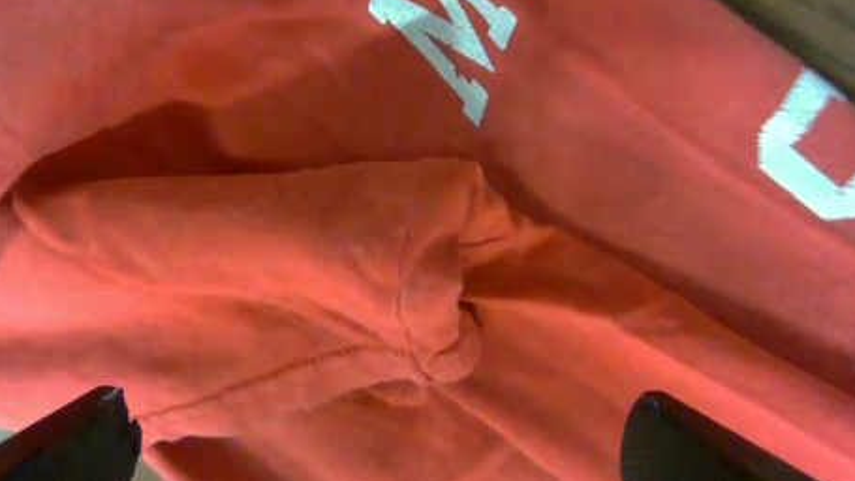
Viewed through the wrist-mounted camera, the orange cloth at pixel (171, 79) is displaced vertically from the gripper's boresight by 3.4 cm up.
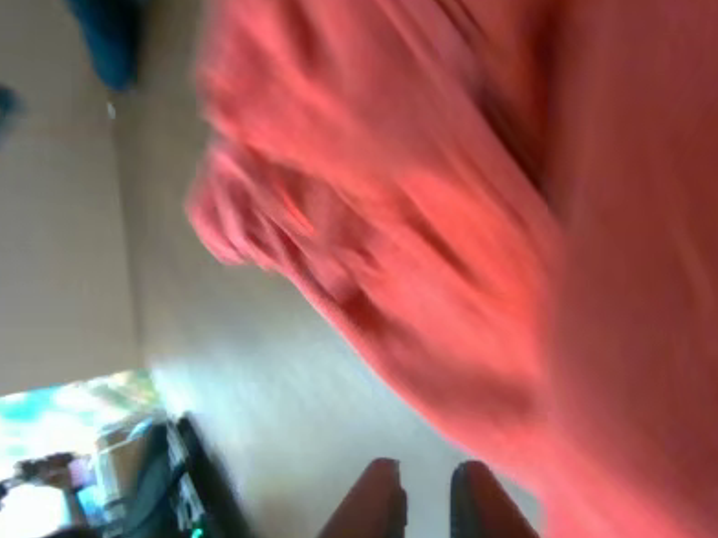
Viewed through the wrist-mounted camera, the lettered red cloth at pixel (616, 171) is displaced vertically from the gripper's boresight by 4.1 cm up.
